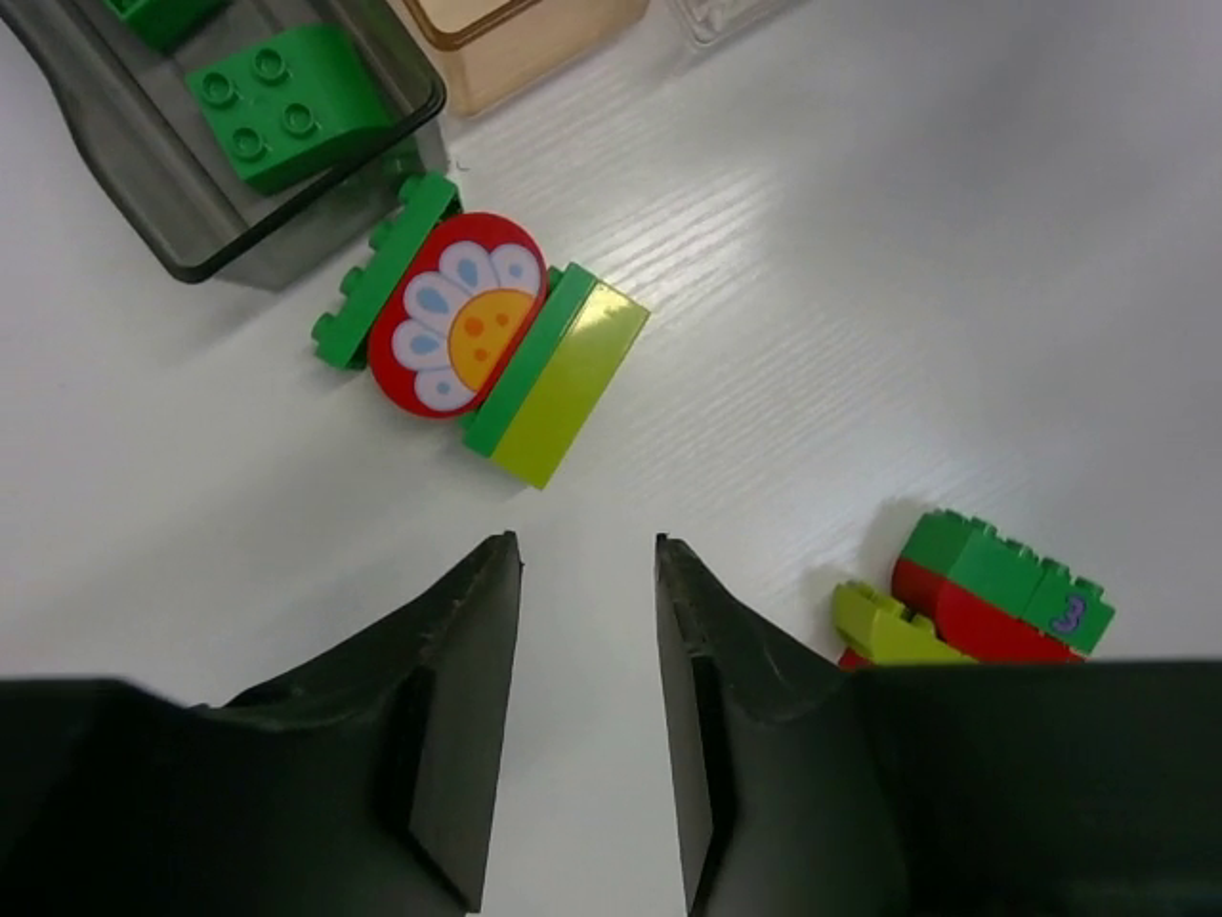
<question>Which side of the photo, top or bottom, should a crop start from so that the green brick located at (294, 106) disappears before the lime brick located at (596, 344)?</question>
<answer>Top.</answer>
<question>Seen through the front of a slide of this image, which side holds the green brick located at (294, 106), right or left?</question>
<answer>Left.</answer>
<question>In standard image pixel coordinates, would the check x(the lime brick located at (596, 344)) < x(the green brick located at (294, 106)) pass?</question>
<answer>No.</answer>
